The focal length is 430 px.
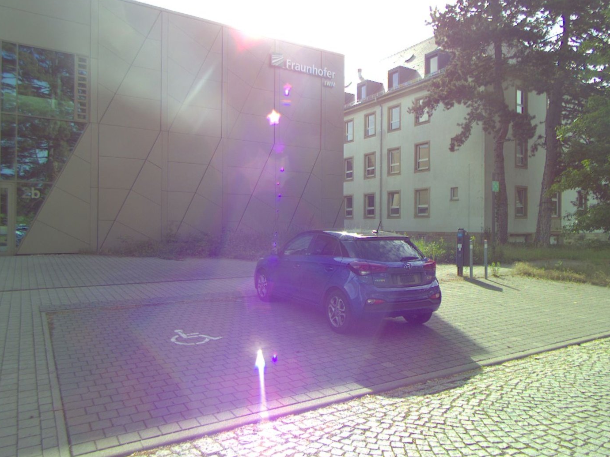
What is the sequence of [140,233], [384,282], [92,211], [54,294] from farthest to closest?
[140,233] > [92,211] > [54,294] > [384,282]

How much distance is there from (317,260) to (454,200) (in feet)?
88.2

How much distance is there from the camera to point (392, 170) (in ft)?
120

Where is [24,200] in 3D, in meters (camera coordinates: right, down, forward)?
(-10.17, -0.96, 15.13)

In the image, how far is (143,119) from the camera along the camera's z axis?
17422 mm

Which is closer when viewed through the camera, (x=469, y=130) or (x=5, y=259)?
(x=5, y=259)

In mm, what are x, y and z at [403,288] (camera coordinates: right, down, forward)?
(1432, 836, 6489)

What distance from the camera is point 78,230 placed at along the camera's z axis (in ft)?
52.8

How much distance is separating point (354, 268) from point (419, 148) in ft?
104

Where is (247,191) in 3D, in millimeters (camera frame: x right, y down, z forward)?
(-2734, -1677, 20162)

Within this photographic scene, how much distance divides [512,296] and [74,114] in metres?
15.8

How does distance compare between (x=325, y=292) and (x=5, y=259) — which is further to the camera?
(x=5, y=259)

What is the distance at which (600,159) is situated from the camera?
608 inches

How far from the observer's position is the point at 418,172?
112 ft

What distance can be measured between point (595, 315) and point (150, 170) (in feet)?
50.5

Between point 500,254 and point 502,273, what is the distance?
5.54m

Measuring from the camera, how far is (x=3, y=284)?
9.06 metres

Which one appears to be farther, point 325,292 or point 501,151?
point 501,151

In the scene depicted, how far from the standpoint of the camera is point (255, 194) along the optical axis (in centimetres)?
2033

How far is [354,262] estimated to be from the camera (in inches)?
250

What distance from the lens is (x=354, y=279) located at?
6.30m

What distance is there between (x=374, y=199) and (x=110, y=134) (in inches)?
1008

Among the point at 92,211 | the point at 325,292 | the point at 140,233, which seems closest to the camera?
the point at 325,292
